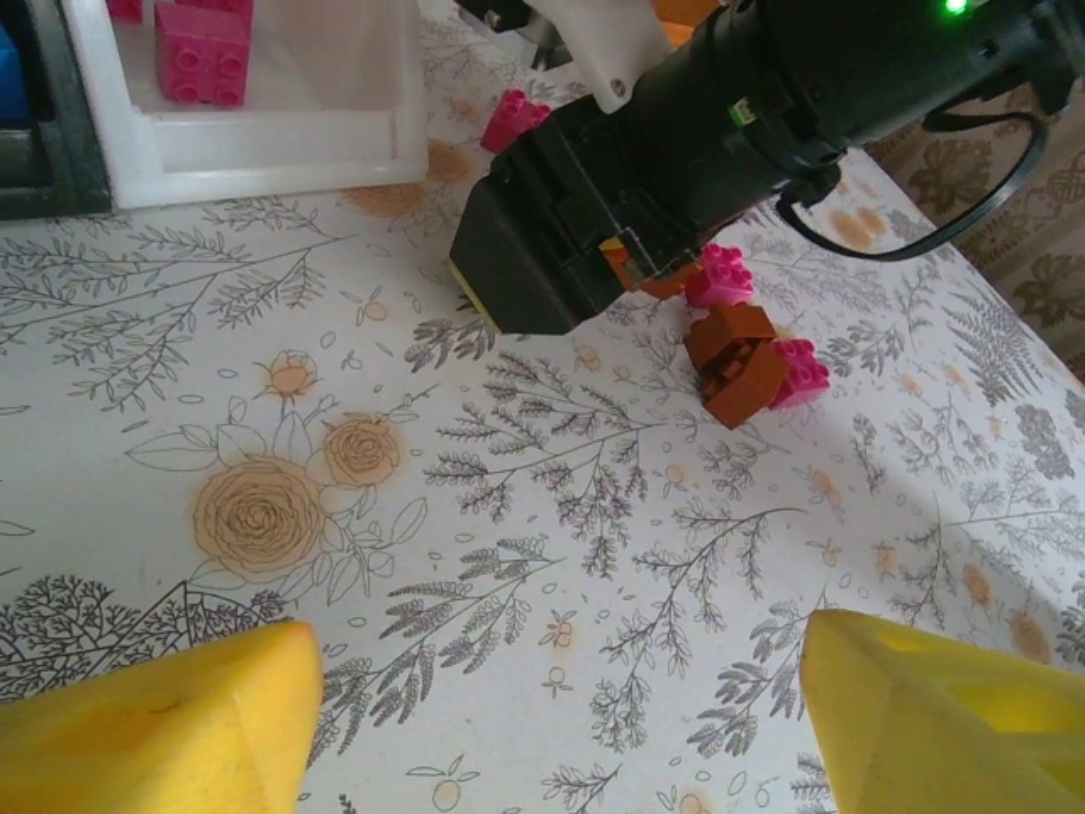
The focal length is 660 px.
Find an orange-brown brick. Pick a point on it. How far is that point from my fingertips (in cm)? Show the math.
Where the fingertips would meet: at (560, 649), depth ≈ 9.4 cm
Orange-brown brick: at (733, 360), depth ≈ 33.0 cm
Ahead = object depth - fingertip depth = 33.0 - 9.4 = 23.6 cm
Right of the fingertips ≈ 9.0 cm
Down from the fingertips ≈ -5.8 cm
Distance = sqrt(ahead^2 + right^2 + down^2) = sqrt(23.6^2 + 9.0^2 + (-5.8)^2) = 25.9 cm
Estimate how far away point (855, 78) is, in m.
0.170
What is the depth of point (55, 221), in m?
0.233
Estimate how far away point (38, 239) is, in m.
0.227
